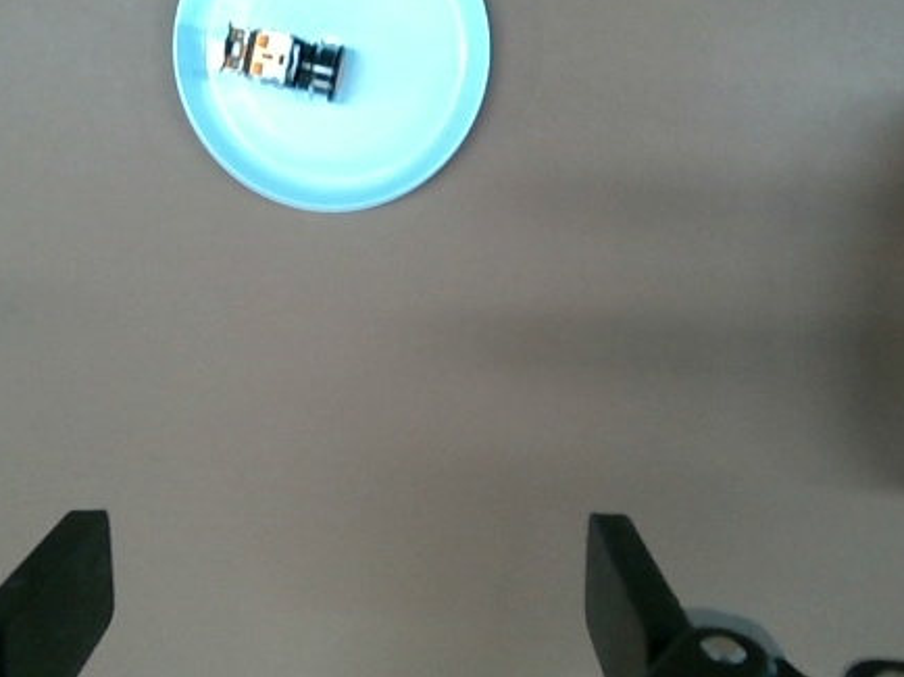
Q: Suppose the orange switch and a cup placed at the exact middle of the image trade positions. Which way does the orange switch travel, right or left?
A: Right
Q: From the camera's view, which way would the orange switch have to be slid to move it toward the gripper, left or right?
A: Right
